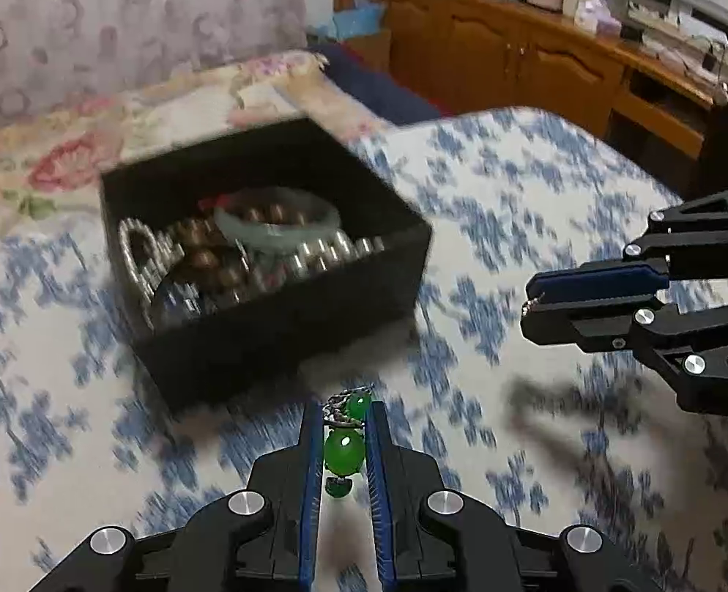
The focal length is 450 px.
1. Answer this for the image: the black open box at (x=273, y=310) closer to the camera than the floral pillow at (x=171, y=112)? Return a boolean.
True
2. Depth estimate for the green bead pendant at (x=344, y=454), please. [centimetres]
Approximately 11.6 cm.
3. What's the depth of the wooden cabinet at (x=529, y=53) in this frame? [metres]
Approximately 1.255 m.
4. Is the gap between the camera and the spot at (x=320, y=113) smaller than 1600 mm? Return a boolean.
True
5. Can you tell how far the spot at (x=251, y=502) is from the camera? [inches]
Approximately 3.0 in.
